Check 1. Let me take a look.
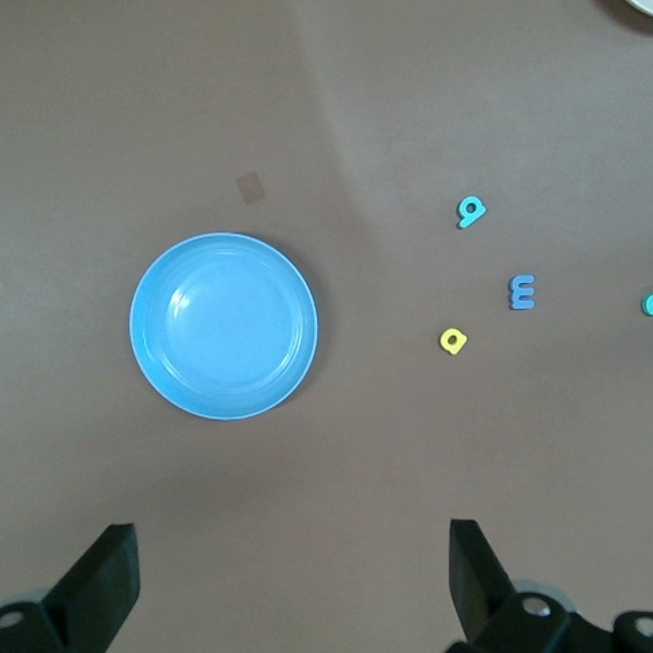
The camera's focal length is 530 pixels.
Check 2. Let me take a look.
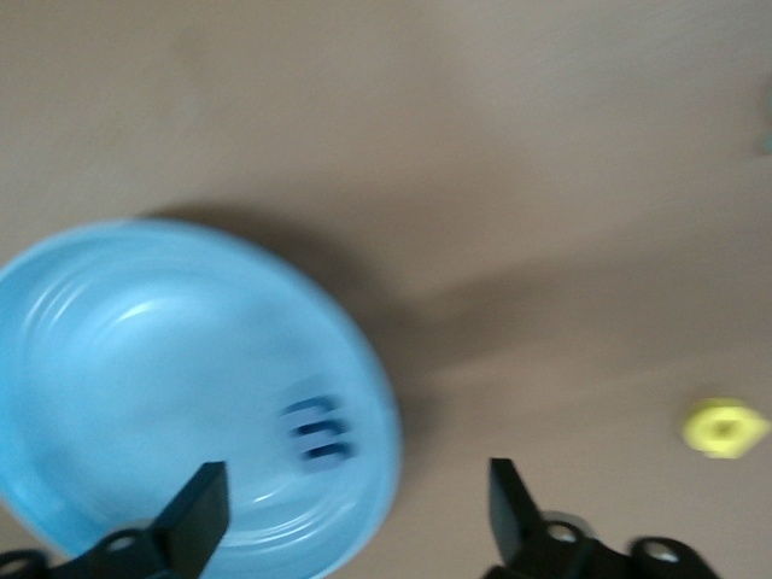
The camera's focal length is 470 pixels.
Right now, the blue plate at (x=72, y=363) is 151mm from the gripper tips.
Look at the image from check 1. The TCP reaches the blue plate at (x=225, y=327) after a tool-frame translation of 104mm to the left, 32mm up and 414mm forward.
